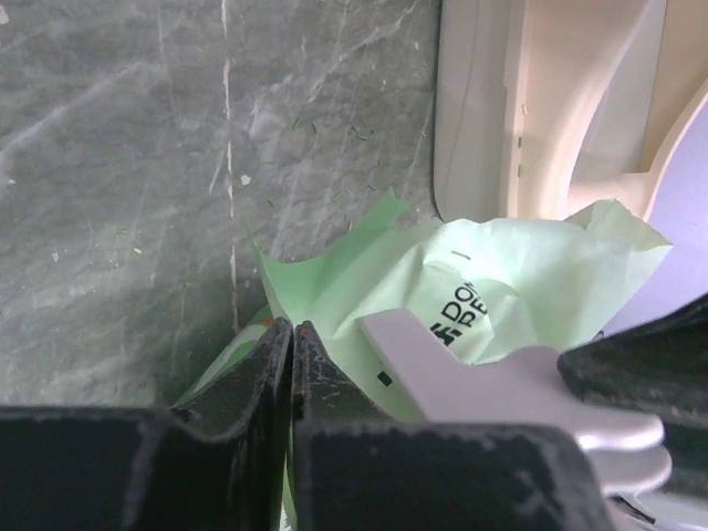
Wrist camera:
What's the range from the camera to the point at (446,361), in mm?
126 millimetres
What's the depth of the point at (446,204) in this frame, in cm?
38.1 centimetres
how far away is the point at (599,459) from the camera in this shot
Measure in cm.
10.1 centimetres
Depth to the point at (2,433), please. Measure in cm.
3.1 centimetres
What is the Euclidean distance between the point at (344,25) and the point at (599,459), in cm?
28.2 centimetres
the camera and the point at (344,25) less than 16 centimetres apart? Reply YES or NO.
NO
